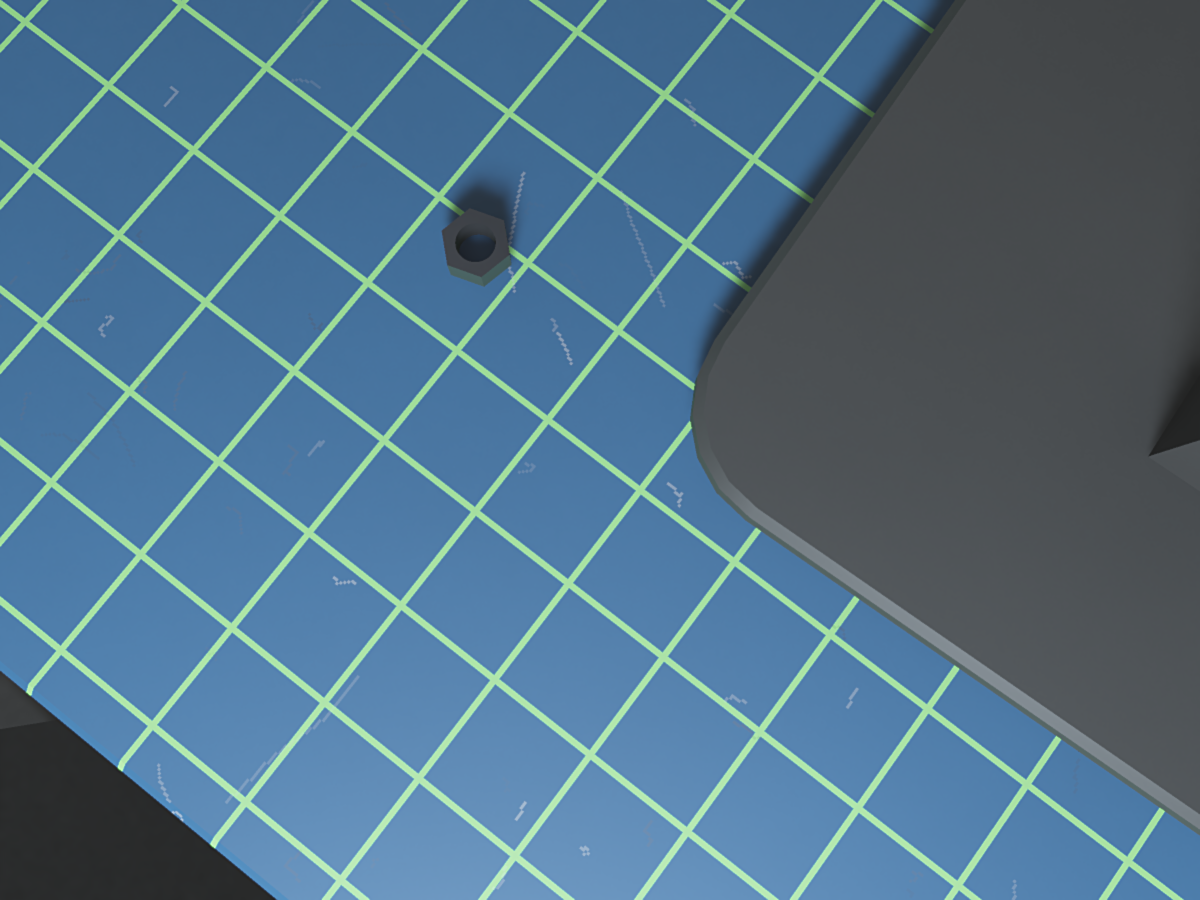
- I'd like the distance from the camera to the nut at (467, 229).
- 23.6 centimeters
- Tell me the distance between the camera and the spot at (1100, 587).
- 22.0 centimeters
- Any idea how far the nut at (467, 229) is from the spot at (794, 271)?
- 6.7 centimeters
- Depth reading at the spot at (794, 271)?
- 22.9 centimeters
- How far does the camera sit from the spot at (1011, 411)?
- 22.6 centimeters
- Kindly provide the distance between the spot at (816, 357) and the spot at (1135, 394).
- 6.3 centimeters
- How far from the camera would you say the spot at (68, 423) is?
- 23.3 centimeters
